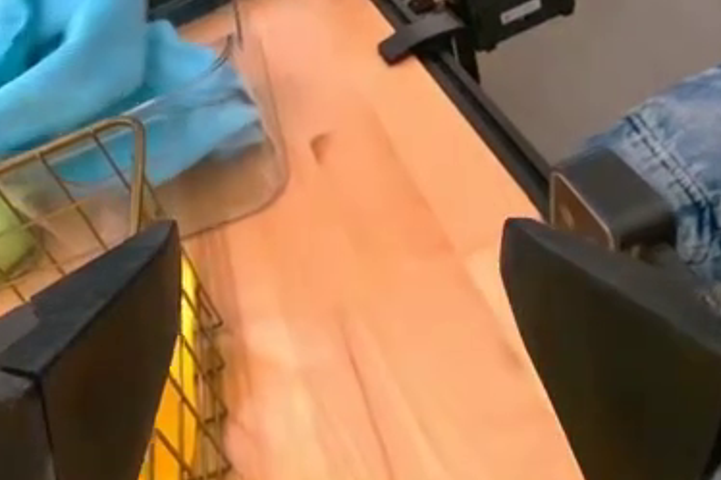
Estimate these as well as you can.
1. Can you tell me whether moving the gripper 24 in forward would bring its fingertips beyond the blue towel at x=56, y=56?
yes
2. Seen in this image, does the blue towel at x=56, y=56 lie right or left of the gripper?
left
